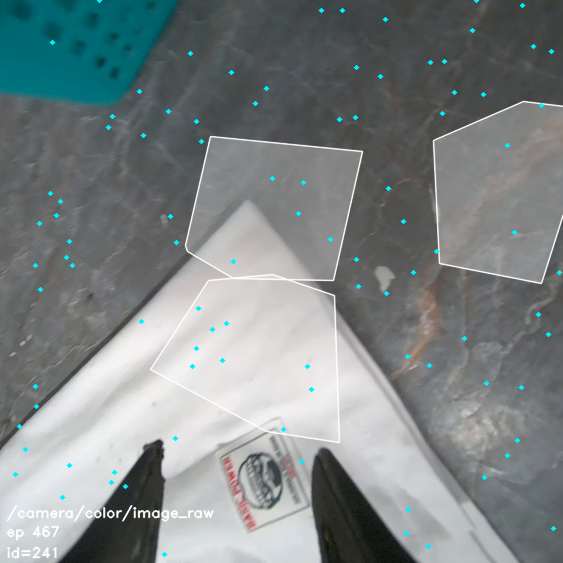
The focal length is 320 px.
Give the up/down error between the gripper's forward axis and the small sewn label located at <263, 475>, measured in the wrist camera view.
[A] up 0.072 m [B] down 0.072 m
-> B
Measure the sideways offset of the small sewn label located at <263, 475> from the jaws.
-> Right 0.014 m.
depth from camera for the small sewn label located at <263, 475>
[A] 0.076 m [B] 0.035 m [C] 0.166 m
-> C
